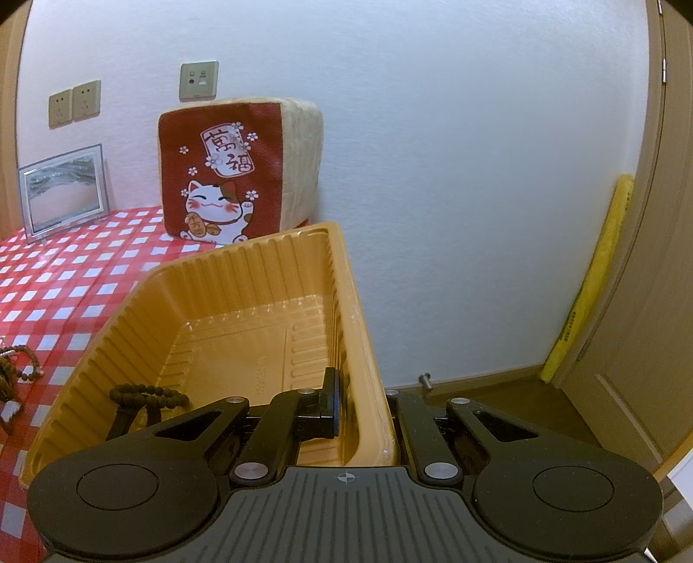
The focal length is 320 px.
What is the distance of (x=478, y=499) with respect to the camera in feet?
0.153

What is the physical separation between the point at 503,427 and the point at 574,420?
146.6 cm

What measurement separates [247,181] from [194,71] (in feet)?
1.215

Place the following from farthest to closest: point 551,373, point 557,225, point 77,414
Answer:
point 551,373 > point 557,225 > point 77,414

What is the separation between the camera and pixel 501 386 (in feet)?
4.152

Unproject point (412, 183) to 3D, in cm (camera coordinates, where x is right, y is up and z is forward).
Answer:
(16.3, 28.2, 74.5)

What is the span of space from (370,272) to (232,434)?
798 millimetres

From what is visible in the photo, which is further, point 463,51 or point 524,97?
point 524,97

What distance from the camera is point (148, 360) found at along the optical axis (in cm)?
23.8

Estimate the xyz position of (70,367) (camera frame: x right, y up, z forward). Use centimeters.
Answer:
(-27.1, -6.8, 22.8)

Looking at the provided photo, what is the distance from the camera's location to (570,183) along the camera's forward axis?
0.812 m

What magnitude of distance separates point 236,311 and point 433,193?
629mm

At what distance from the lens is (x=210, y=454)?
0.061 meters

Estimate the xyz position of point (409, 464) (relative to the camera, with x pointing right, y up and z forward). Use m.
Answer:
(0.013, -0.035, 0.060)

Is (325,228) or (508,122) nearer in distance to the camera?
(325,228)

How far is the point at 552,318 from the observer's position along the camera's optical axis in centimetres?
113.0

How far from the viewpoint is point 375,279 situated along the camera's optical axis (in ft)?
2.877

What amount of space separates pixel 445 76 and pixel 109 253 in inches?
30.95

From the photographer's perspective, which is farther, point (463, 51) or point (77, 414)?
point (463, 51)

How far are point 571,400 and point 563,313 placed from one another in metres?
0.407

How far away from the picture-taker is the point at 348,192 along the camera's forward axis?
2.394ft

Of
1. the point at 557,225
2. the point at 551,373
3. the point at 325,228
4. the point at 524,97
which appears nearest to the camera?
the point at 325,228

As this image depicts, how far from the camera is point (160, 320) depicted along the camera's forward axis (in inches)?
10.78
